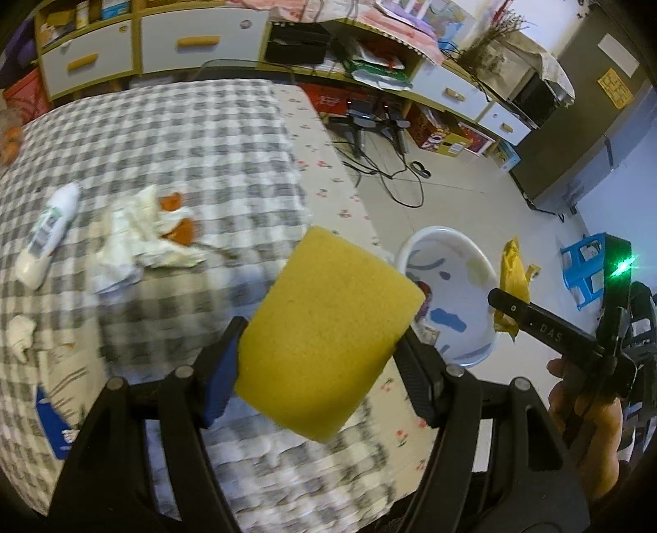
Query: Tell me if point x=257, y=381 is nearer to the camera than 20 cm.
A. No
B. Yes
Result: B.
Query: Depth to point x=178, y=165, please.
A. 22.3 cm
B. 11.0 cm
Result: A.
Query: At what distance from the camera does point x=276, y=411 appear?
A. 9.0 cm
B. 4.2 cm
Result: A.
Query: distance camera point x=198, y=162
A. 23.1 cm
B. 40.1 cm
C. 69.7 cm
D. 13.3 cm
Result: A.
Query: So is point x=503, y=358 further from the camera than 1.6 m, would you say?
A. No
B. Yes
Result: A.
